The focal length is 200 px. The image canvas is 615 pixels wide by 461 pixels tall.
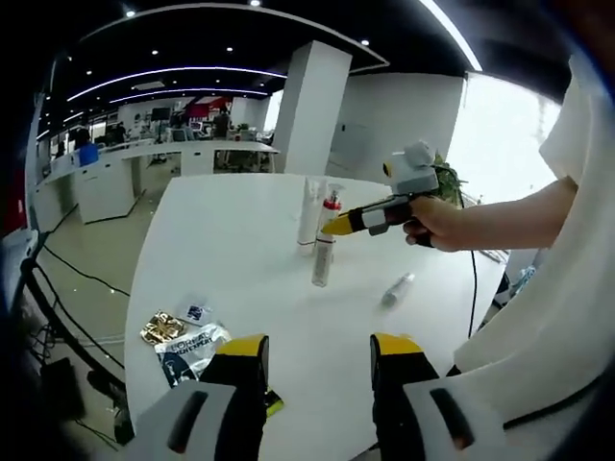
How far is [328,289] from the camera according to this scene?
385 millimetres

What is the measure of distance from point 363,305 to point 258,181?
30.59 inches

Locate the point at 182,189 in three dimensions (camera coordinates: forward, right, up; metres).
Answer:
(0.685, -0.554, 0.219)

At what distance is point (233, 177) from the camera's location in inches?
36.42

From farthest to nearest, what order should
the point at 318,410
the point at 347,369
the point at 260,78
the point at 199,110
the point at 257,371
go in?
the point at 260,78
the point at 199,110
the point at 347,369
the point at 318,410
the point at 257,371

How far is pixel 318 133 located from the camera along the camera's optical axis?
8.477ft

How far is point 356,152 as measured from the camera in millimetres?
3205

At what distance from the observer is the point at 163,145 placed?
203.0 cm

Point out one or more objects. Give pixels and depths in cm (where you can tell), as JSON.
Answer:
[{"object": "slim white bottle", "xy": [321, 261], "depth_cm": 32.9}, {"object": "gold packet", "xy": [160, 327], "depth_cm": 21.6}, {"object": "small clear bottle", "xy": [397, 290]}, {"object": "round white table", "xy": [231, 240], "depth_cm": 45.8}]

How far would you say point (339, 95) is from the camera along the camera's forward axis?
234.8cm

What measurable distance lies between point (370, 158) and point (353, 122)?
841mm

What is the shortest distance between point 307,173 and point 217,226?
8.472 ft

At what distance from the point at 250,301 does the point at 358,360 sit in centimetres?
19.9

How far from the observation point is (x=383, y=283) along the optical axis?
0.44m

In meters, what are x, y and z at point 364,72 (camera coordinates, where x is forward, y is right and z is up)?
(2.675, 0.885, 3.128)

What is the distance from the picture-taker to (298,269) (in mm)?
422

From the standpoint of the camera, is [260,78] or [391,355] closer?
[391,355]
